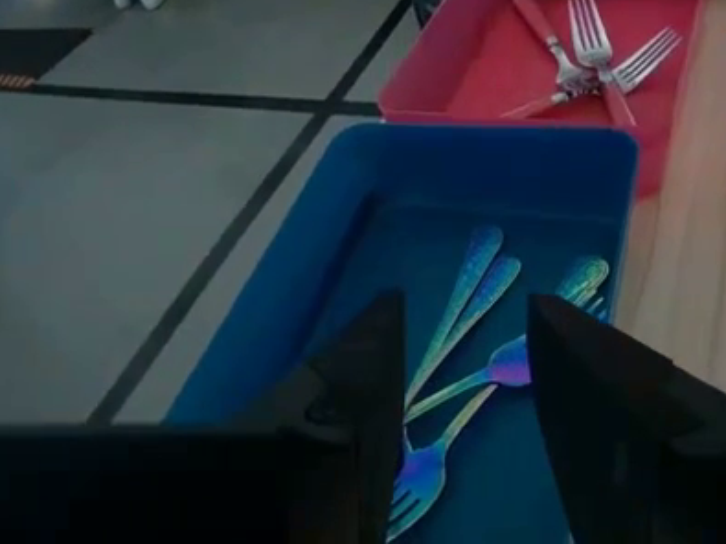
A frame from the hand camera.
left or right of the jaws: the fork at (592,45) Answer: Right, I think.
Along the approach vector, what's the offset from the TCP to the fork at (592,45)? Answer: That'd be 388 mm.
